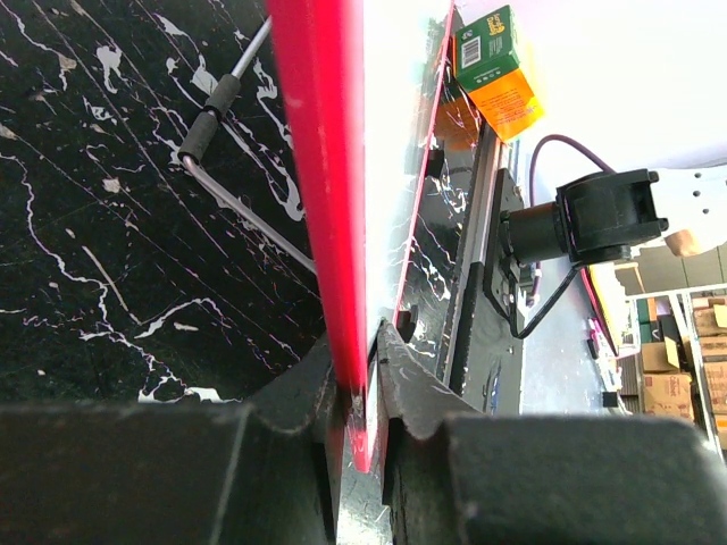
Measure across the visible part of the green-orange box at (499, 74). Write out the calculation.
Physical size ≈ 6.2 cm
Edge pixels: (464, 86), (520, 68)
Apparent size = √((520 - 464)² + (86 - 68)²) = 59 px
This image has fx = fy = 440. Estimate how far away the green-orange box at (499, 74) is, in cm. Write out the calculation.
Distance = focal length × physical size / apparent size = 440 × 6.2 / 59 = 46.2 cm
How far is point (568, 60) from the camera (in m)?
0.629
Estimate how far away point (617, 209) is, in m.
0.419
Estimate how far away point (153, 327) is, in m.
0.179
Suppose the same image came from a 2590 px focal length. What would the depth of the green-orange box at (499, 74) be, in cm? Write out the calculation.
Distance = focal length × physical size / apparent size = 2590 × 6.2 / 59 = 272.2 cm
